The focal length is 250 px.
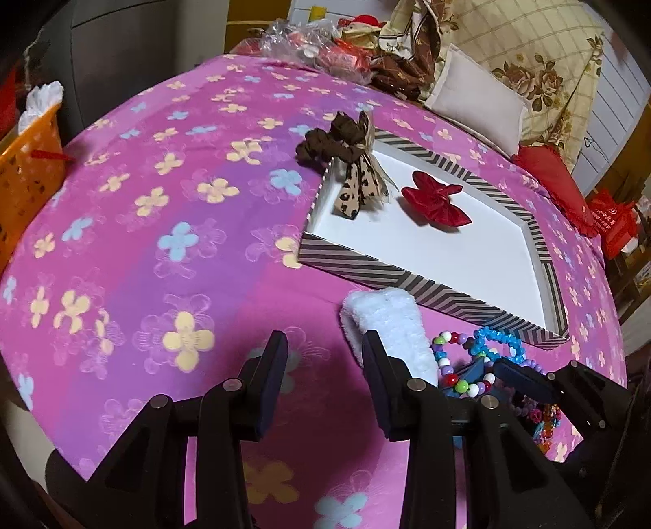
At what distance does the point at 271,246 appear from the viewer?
207 mm

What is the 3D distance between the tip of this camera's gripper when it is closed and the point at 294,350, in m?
0.046

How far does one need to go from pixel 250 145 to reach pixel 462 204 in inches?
11.75

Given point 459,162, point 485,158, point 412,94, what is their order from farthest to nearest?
1. point 412,94
2. point 485,158
3. point 459,162

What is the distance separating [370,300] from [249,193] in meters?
0.162

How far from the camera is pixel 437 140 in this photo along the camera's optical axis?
432 millimetres

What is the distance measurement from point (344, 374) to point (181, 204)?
0.212 meters

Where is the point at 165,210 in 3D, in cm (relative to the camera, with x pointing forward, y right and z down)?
(20.2, -15.6, -6.1)

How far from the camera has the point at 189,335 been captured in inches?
6.04

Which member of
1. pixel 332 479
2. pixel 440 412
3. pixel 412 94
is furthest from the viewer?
pixel 412 94

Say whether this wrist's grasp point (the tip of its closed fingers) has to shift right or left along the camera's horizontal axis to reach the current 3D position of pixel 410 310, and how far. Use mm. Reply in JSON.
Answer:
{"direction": "right", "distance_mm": 57}

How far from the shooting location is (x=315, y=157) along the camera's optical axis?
0.815 ft

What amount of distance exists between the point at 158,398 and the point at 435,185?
1.089 feet

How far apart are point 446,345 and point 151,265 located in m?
0.260

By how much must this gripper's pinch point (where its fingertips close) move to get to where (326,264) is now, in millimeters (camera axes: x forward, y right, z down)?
(63, 1, -42)

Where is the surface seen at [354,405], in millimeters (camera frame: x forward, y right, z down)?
(154, 20, 91)

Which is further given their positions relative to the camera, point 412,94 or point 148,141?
point 412,94

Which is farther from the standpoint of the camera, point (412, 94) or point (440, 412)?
point (412, 94)

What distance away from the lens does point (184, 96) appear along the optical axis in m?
0.348

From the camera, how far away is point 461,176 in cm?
31.2

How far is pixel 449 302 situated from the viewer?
0.619 feet

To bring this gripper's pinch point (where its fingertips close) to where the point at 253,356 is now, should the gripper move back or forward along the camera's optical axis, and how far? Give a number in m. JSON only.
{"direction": "forward", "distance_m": 0.027}

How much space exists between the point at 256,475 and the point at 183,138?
0.381m

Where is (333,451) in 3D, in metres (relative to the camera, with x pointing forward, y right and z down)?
(0.134, 0.005, 0.117)

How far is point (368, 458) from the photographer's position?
0.442ft

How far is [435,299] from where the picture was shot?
19.1cm

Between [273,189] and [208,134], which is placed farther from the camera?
[208,134]
